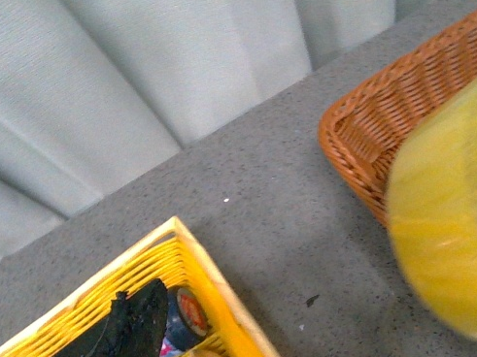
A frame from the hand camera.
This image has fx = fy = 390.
**Question:** In which lateral direction, left or right, does the basket at (404, 112) sit relative to the gripper?
**Answer:** right

**Question:** How far left or right of the fingertips is the tape at (462, 237)?
**Answer:** 2.4 inches to the right

